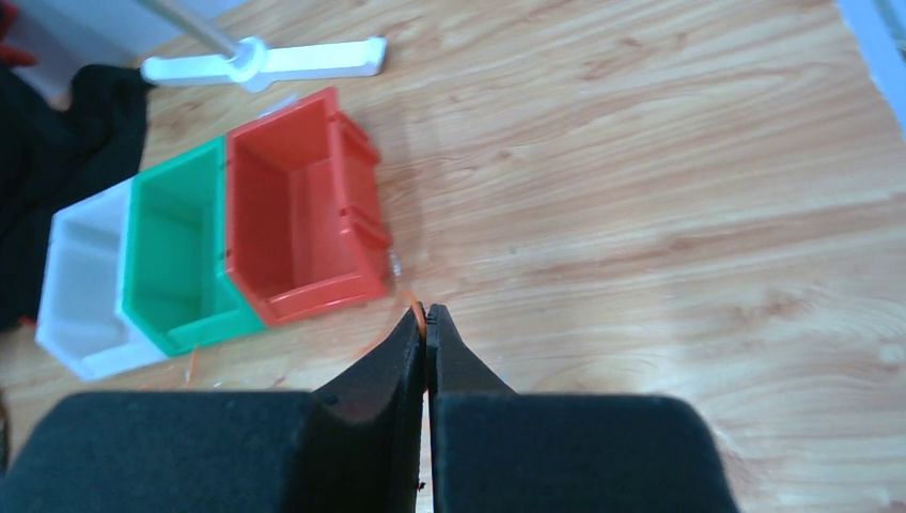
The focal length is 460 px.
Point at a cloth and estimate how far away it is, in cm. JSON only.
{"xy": [71, 152], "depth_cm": 59.6}
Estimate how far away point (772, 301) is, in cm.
30.0
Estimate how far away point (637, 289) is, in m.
0.333
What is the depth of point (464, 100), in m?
0.434
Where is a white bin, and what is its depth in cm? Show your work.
Pixel: (98, 346)
Edge pixels: (73, 205), (107, 376)
Span in the image = sqrt((107 - 73)**2 + (376 - 205)**2) = 174 px
Actual span ~ 18.5 cm
Distance from the camera = focal length * actual span / span in the image = 460 * 18.5 / 174 = 48.9 cm
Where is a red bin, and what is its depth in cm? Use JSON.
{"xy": [307, 232], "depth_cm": 45.6}
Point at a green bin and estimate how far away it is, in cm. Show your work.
Pixel: (187, 307)
Edge pixels: (161, 165), (199, 346)
Span in the image = sqrt((199 - 161)**2 + (346 - 165)**2) = 185 px
Actual span ~ 18.1 cm
Distance from the camera = focal length * actual span / span in the image = 460 * 18.1 / 185 = 45.0 cm
